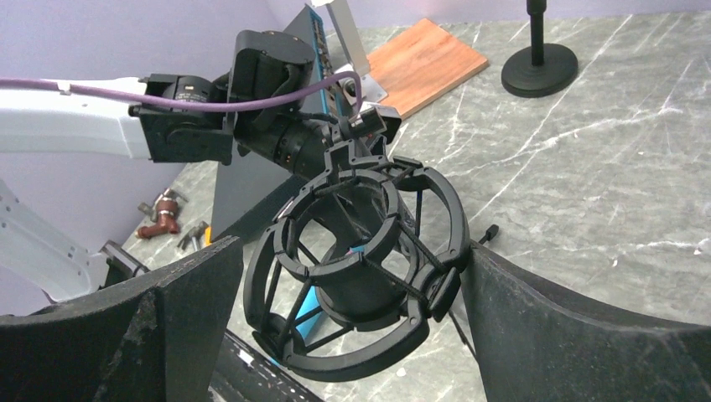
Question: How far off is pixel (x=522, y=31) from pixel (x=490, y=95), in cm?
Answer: 15.8

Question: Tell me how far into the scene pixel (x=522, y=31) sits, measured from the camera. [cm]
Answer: 64.3

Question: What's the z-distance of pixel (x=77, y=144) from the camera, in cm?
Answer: 32.0

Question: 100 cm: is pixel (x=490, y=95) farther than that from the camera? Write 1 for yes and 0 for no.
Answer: 0

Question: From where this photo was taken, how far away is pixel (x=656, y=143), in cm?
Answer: 44.2

